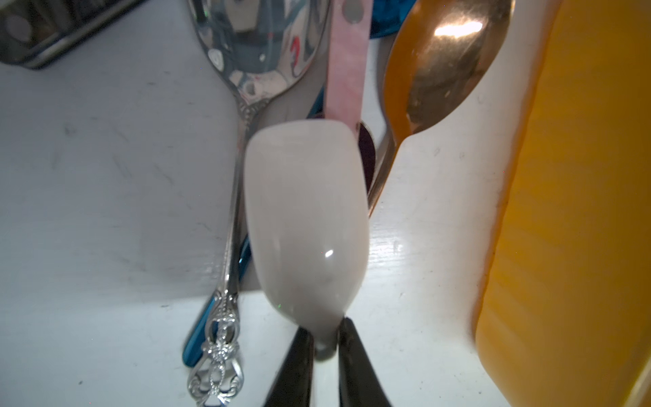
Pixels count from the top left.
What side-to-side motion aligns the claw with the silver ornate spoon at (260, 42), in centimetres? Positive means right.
-2.2
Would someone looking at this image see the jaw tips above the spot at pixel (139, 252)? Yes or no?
No
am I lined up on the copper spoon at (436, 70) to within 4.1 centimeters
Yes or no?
No
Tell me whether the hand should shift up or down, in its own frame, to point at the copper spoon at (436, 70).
up
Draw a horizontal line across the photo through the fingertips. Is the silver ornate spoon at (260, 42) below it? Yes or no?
No
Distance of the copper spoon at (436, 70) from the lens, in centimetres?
8.4
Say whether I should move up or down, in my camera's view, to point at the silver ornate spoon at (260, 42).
up
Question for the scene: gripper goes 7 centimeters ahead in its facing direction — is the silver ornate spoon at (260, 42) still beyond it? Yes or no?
No
